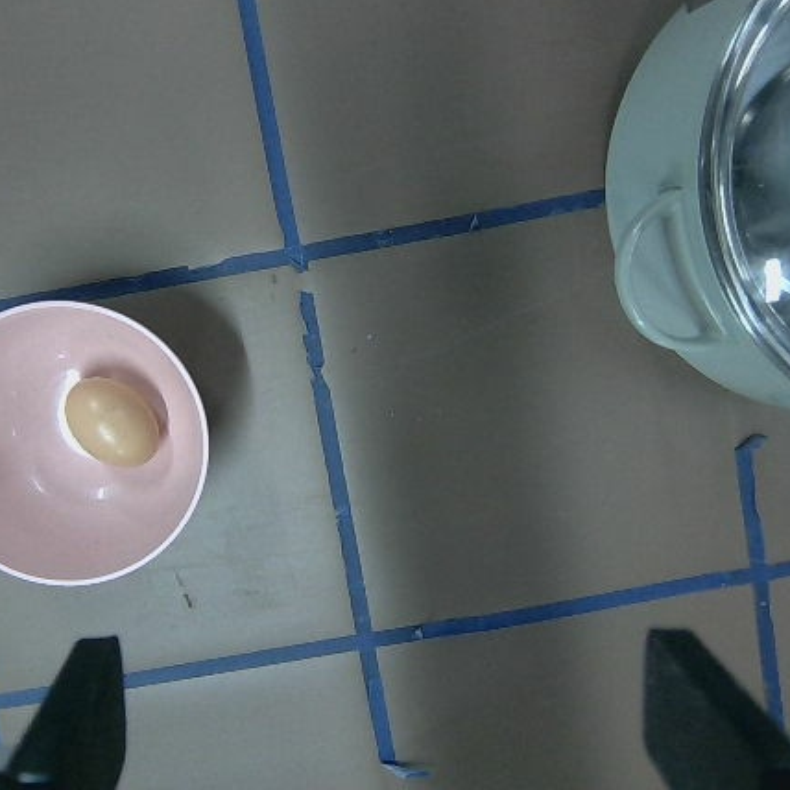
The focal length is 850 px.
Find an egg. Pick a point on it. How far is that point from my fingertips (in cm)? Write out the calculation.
Where the fingertips would meet: at (377, 656), depth ≈ 16.0 cm
Egg: at (111, 419), depth ≈ 46.6 cm
Forward = object depth − fingertip depth = 46.6 − 16.0 = 30.6 cm
Right of the fingertips ≈ -12.2 cm
Down from the fingertips ≈ -1.8 cm
Straight-line distance = √(forward² + right² + down²) = √(30.6² + (-12.2)² + (-1.8)²) = 33.0 cm
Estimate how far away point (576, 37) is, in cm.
47.6
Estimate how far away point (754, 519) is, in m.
0.507
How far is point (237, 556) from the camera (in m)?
0.514
